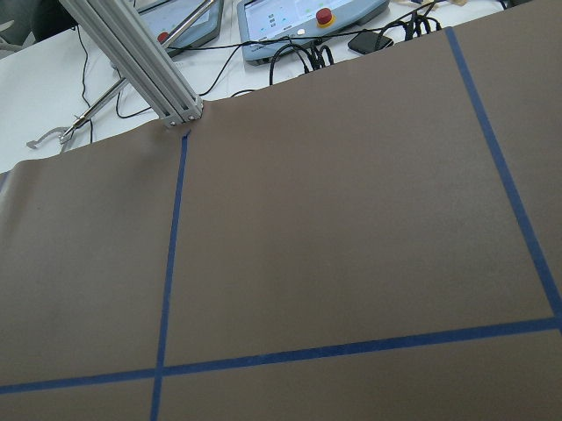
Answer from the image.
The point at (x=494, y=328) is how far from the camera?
Depth: 34.9 centimetres.
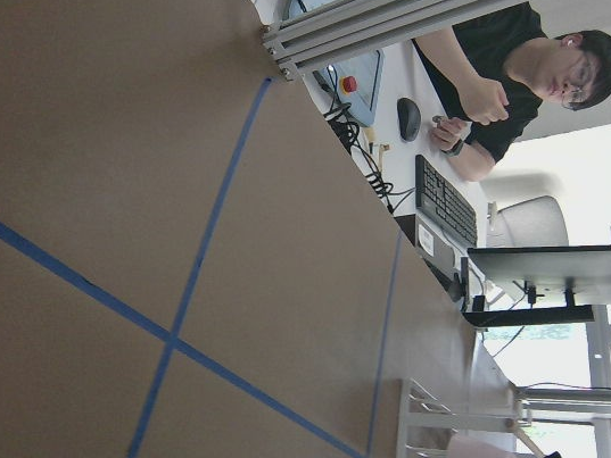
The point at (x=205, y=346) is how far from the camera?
Depth: 50.6 centimetres.
